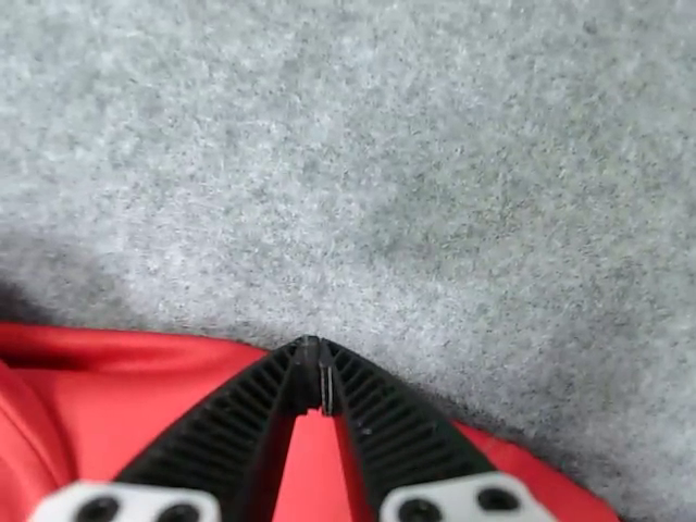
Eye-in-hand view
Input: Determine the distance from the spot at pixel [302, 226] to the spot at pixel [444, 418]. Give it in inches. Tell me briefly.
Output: ~3.1 inches
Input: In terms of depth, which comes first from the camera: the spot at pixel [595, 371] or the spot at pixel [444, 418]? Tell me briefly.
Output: The spot at pixel [444, 418], it seems.
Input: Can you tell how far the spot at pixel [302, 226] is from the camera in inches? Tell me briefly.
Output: About 6.1 inches from the camera.
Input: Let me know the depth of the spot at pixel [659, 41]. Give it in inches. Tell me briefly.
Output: Roughly 5.6 inches from the viewpoint.
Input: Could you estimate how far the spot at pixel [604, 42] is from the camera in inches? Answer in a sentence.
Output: It's about 5.6 inches away.
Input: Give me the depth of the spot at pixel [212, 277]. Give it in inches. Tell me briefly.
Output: Estimated at 6.2 inches.
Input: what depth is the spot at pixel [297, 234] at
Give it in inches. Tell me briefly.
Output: Estimated at 6.1 inches.
